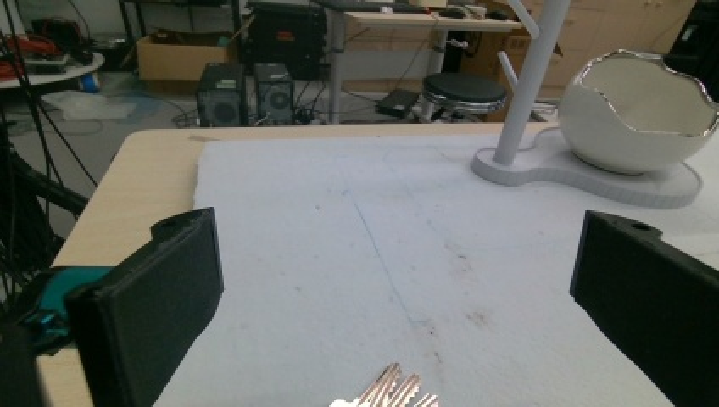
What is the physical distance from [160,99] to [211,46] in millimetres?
463

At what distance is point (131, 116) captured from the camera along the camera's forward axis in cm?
208.0

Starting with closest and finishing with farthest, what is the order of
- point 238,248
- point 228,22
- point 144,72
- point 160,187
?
point 238,248
point 160,187
point 144,72
point 228,22

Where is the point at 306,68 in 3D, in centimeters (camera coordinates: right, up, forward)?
(-40.0, 100.4, 273.7)

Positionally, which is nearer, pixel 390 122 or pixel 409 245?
pixel 409 245

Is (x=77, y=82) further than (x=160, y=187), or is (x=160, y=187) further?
(x=77, y=82)

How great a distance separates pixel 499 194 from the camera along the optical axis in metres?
0.35

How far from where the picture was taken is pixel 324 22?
8.414ft

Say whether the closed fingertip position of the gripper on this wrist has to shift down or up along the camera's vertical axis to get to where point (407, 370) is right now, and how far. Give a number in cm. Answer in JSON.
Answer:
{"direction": "down", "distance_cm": 8.0}

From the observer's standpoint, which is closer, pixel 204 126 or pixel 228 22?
pixel 204 126

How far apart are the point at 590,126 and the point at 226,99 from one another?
132.9cm

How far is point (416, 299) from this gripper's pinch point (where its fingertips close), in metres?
0.14

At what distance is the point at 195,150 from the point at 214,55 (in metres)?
2.03

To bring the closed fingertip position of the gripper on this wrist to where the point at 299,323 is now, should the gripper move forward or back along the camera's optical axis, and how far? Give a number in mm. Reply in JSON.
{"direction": "forward", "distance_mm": 97}

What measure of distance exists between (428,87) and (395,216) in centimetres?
114.0

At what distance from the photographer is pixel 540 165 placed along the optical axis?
0.38m

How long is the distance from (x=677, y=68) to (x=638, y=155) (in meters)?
3.18

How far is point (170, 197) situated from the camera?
1.078ft

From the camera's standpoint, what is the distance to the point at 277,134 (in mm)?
453

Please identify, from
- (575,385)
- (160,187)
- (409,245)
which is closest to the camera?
(575,385)

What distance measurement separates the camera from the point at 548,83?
288.0 cm

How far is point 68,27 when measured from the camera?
7.709ft

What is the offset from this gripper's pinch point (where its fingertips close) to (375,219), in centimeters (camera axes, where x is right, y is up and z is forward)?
(0.3, -0.6, 18.9)

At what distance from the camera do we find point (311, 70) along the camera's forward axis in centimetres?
274.7

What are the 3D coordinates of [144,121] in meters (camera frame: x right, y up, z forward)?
(-1.199, 0.459, 2.043)

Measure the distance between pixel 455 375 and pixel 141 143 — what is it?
404 millimetres

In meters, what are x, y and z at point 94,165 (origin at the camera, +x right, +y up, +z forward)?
(-1.186, 0.170, 1.630)
